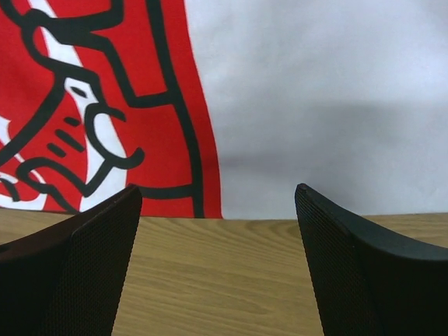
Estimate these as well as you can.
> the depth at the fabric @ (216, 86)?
141 mm
